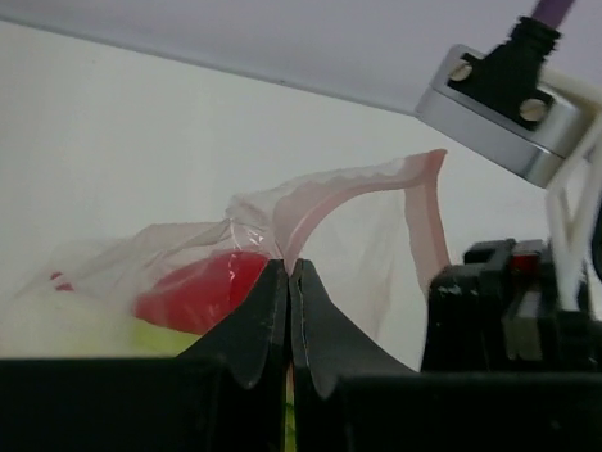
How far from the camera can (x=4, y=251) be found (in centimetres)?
40.2

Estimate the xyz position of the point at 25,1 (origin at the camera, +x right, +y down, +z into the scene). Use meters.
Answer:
(-0.318, -0.258, 0.554)

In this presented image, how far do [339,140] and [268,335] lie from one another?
22.31 inches

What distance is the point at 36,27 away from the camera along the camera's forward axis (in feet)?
1.896

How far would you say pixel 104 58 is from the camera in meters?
0.573

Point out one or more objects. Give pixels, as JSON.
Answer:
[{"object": "red pepper", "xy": [200, 289]}, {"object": "clear zip-top bag", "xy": [370, 234]}]

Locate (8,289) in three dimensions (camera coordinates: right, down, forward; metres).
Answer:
(-0.230, 0.050, 0.386)

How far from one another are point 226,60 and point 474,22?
0.322 meters

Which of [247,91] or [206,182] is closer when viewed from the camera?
[206,182]

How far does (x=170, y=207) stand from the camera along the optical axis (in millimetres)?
486

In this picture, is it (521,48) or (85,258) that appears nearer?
(521,48)

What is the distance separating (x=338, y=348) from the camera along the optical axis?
8.4 centimetres

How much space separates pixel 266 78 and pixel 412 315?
370 mm

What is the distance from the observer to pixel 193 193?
0.506 m

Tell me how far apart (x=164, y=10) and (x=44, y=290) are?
14.27 inches

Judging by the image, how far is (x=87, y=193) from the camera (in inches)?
18.16

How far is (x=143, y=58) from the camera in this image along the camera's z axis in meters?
0.595

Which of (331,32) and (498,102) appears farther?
(331,32)
